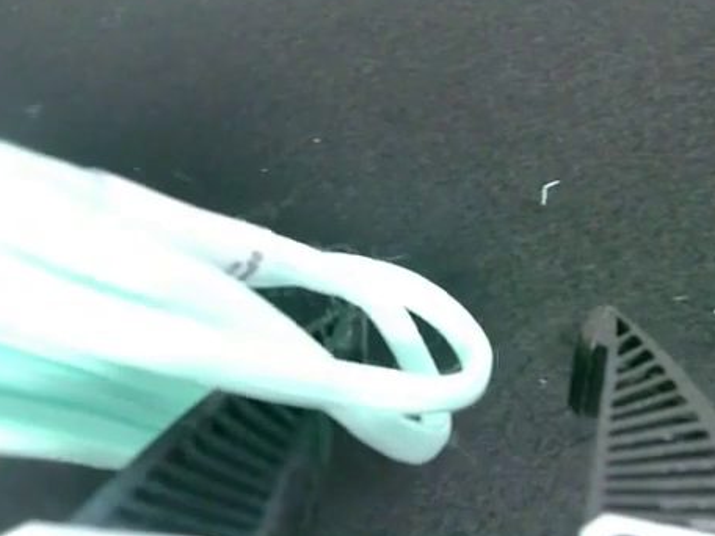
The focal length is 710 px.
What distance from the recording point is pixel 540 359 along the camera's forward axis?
0.191 meters

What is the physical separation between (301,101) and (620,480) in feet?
0.589

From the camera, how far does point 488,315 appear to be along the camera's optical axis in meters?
0.198

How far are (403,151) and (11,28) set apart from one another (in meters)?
0.162

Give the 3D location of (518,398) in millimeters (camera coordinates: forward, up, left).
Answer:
(188, -35, -43)

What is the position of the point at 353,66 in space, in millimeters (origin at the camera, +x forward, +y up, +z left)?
(242, 70, 1)

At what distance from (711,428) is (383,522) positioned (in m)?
0.105

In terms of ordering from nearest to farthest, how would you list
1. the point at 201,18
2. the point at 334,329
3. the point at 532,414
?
the point at 334,329, the point at 532,414, the point at 201,18

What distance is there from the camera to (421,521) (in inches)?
7.10

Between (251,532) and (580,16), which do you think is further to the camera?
(580,16)

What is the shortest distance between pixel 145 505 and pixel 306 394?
0.094 ft

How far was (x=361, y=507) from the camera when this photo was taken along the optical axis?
0.605 feet

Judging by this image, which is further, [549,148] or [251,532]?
[549,148]

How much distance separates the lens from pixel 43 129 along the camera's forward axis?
0.825 feet

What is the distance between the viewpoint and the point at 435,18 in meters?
0.243

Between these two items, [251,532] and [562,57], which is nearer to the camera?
[251,532]

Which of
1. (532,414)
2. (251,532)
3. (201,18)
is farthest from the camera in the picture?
(201,18)

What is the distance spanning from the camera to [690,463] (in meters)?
0.091

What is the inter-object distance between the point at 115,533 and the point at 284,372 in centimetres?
3.4

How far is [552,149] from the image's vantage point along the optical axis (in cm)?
21.5

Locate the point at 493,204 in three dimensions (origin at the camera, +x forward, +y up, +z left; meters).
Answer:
(0.212, 0.019, -0.041)

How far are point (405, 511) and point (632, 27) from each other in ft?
0.552

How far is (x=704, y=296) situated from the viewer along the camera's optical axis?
0.188m
